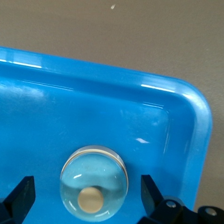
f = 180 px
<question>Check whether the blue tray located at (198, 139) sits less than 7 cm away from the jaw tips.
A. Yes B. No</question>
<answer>B.</answer>
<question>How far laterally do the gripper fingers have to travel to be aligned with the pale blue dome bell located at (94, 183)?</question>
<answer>right: 0.6 cm</answer>
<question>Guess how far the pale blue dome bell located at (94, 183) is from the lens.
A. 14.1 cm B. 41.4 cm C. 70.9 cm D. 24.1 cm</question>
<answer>A.</answer>
